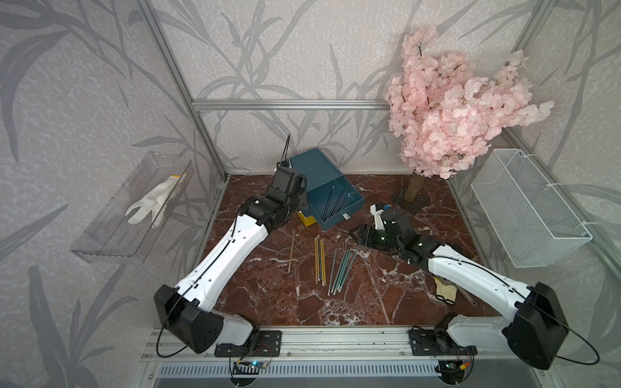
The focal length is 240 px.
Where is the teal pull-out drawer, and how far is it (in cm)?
(332, 201), 92.5 cm
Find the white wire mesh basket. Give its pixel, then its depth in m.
(537, 231), 0.622 m
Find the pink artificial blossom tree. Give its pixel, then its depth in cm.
(444, 114), 62.2 cm
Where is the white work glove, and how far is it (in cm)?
(156, 201), 64.8 cm
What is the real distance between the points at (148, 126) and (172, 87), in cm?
20.5
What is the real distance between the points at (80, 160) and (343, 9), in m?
0.82
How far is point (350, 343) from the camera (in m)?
0.77
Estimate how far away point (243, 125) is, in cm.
105.3
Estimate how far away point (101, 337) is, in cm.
60.1
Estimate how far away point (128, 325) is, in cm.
68.9
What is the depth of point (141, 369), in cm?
71.7
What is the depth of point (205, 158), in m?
1.11
